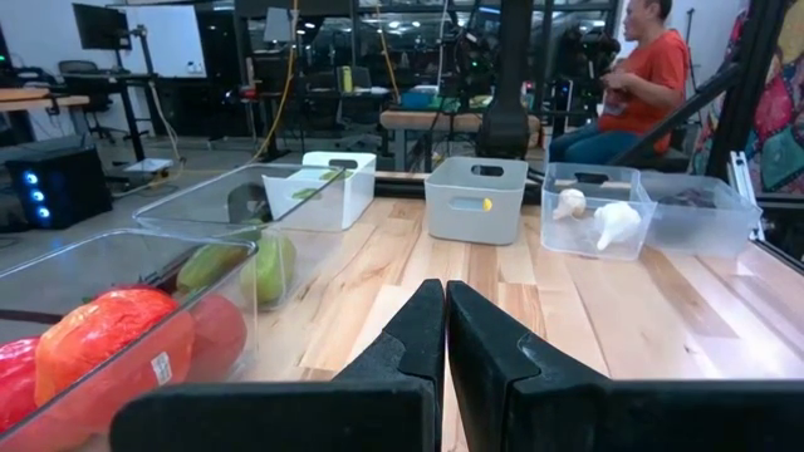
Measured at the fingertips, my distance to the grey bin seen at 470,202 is forty-four centimetres.
